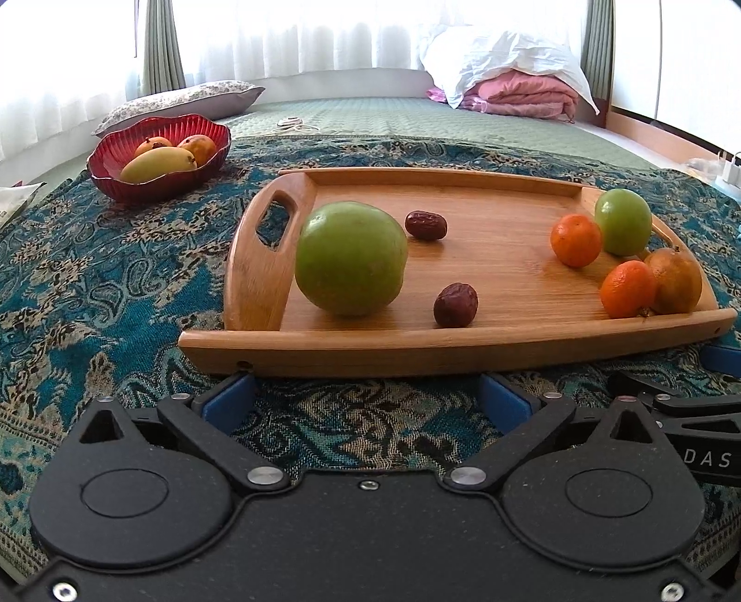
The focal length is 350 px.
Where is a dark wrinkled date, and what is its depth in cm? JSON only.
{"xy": [423, 224], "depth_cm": 24.5}
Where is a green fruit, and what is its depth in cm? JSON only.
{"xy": [351, 249], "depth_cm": 15.4}
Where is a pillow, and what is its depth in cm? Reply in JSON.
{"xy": [214, 99], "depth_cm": 105.2}
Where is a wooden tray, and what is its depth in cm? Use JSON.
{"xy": [541, 314], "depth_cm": 18.7}
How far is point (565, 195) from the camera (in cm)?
35.4
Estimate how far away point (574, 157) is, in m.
0.60
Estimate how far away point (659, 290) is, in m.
0.17
